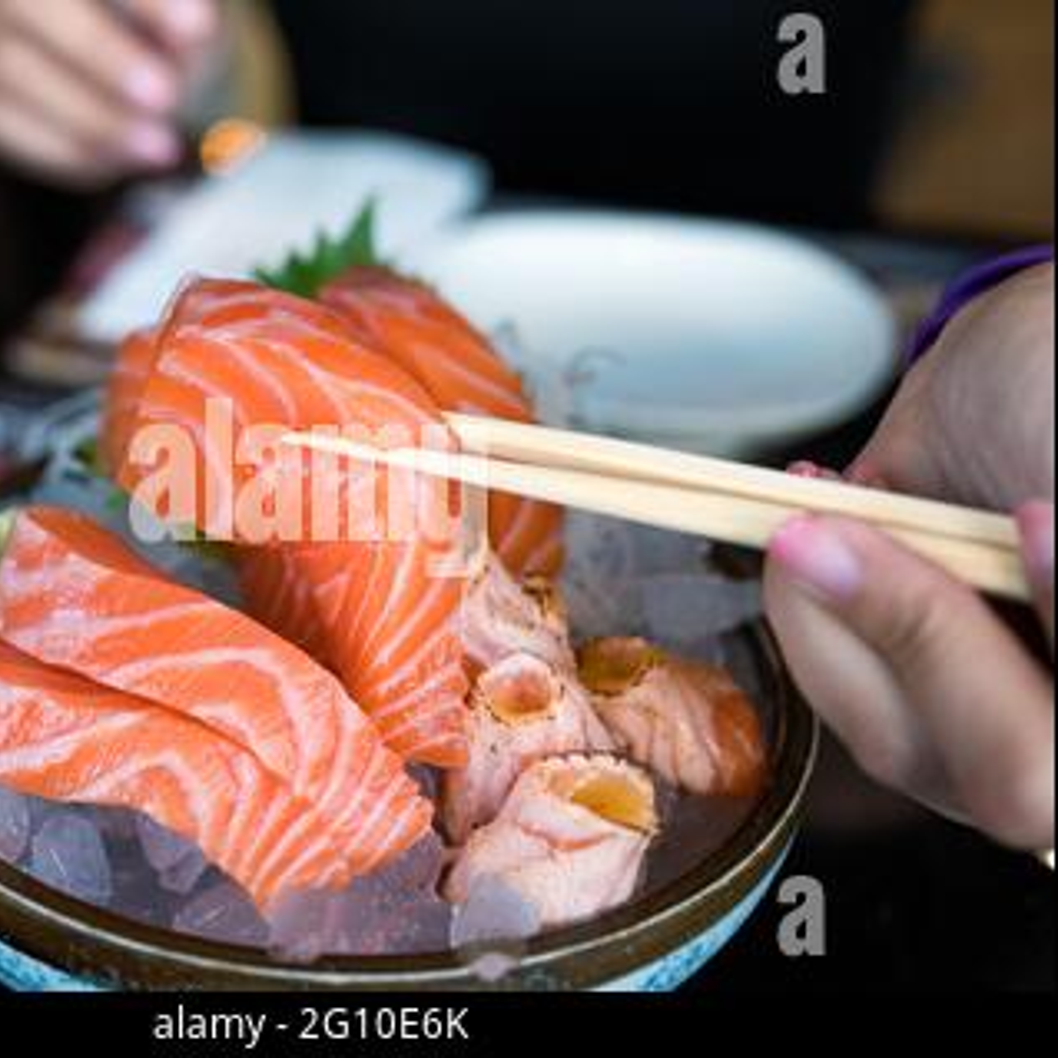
- Could you estimate how far the sashimi platter is from the camera? Roughly is fine.
- The sashimi platter is at a depth of 20 inches.
- What's the camera depth reading for the wooden chopstick near x=674, y=509? Roughly is fine.
- Seen from the camera, the wooden chopstick near x=674, y=509 lies at a depth of 20 inches.
- Estimate how far from the lens the salmon sashimi slice near x=363, y=548 is. Roughly is fine.
- Relative to the camera, the salmon sashimi slice near x=363, y=548 sits at a depth of 21 inches.
- Tell me whether the pair of chopsticks is closer to the camera than the white plate. Answer yes or no.
- Yes
- Say the depth of the ceramic bowl near x=160, y=956. Roughly is fine.
- The camera is separated from the ceramic bowl near x=160, y=956 by 19 inches.
- What's the distance to pixel x=429, y=628 from the camera position? Roughly is fine.
- The estimated depth of pixel x=429, y=628 from the camera is 20 inches.
